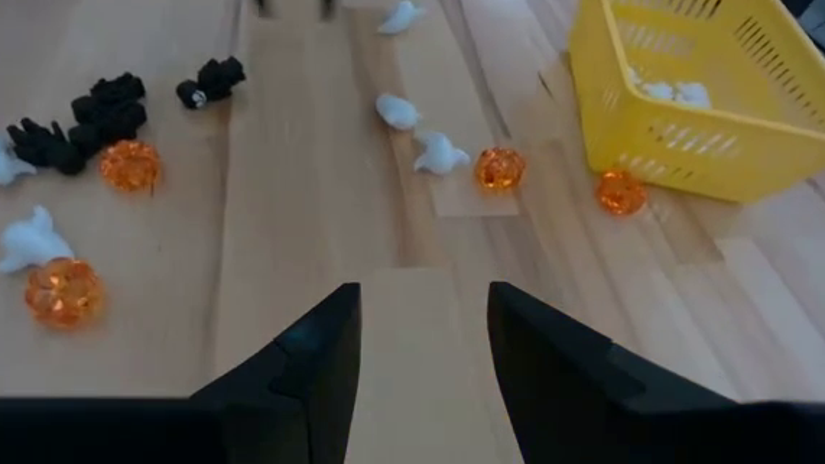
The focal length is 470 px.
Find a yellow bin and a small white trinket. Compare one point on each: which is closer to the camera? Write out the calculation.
Yellow bin: pixel (684, 25), depth ≈ 30.3 cm
Small white trinket: pixel (442, 156), depth ≈ 22.2 cm
Comparison: 22.2 < 30.3
Closer to the camera: small white trinket
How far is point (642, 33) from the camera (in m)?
0.31
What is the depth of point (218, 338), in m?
0.17
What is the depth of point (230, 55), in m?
0.26
